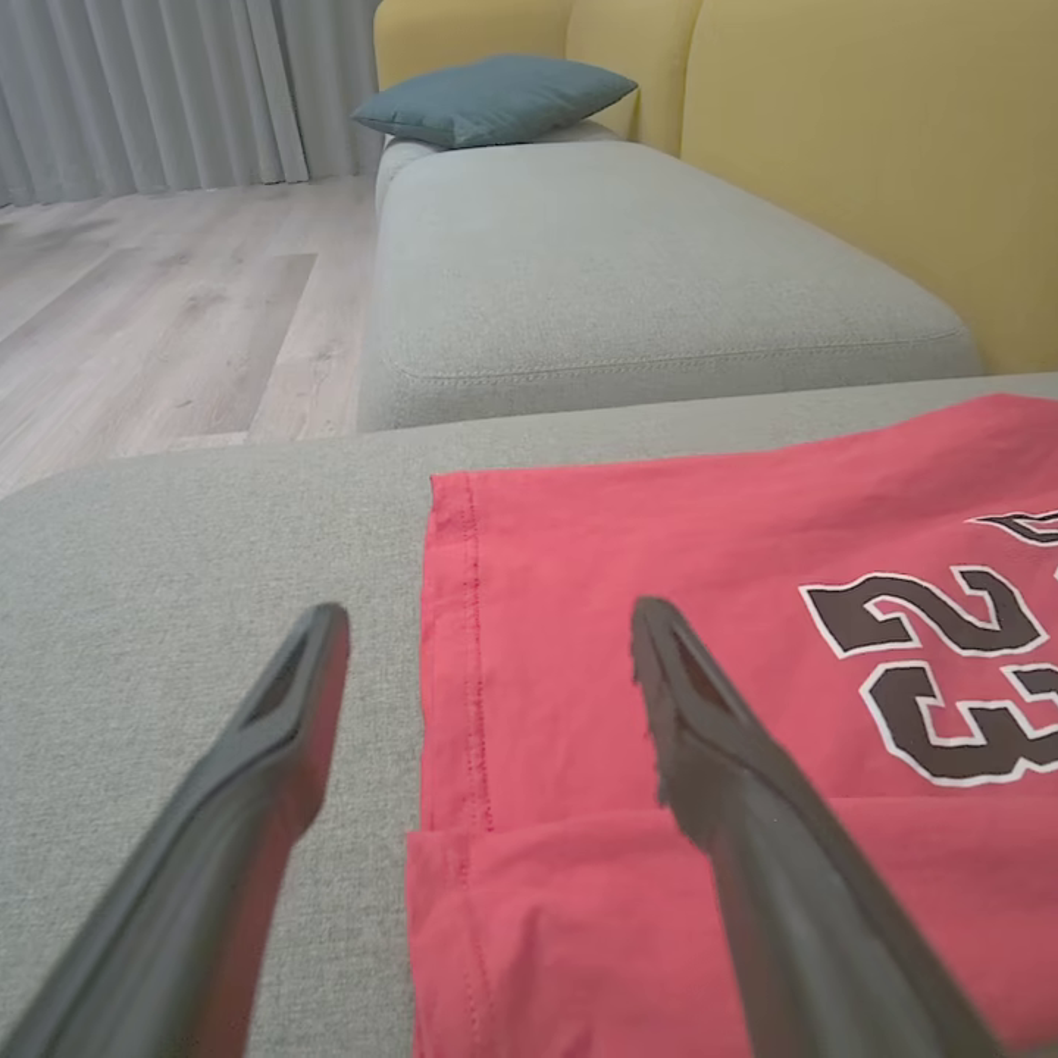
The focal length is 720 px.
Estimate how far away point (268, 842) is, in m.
0.07
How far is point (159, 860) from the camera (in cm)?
6.6
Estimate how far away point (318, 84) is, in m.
3.16
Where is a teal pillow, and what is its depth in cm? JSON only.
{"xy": [482, 105], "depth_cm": 146.5}
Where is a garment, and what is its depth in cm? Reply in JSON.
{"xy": [986, 582], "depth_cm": 26.5}
